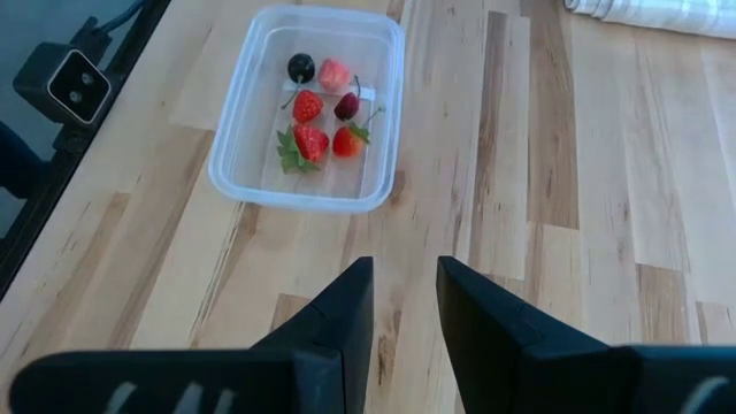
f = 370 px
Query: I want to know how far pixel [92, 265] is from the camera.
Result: 26.6 centimetres.
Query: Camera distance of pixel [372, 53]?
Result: 33.6 centimetres.
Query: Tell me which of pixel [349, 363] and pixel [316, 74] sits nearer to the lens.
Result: Pixel [349, 363].
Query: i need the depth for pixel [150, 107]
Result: 31.2 centimetres.
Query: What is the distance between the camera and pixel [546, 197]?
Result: 30.5 centimetres.
